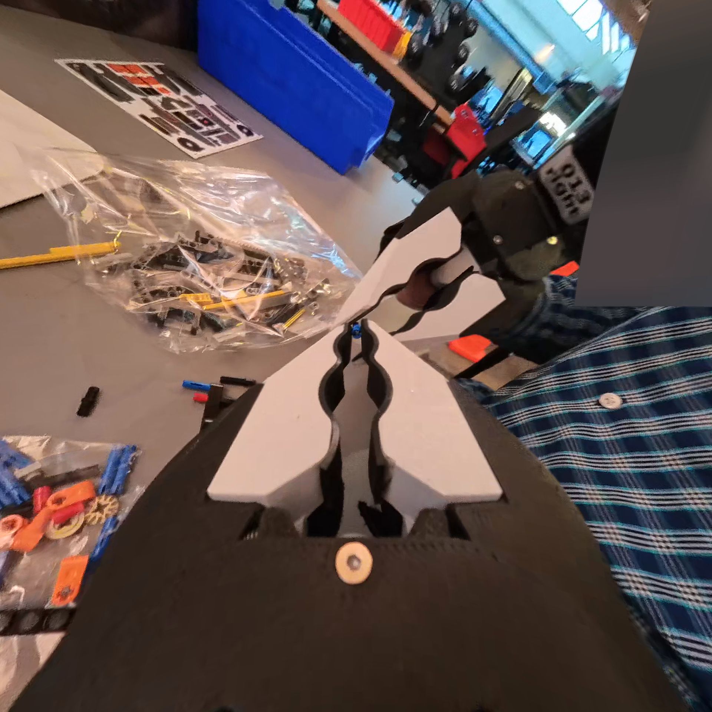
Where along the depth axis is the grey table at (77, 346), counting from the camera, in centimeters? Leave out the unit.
17.5
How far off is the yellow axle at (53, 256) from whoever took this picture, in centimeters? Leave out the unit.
19.1
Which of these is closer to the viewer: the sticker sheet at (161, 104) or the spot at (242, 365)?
spot at (242, 365)
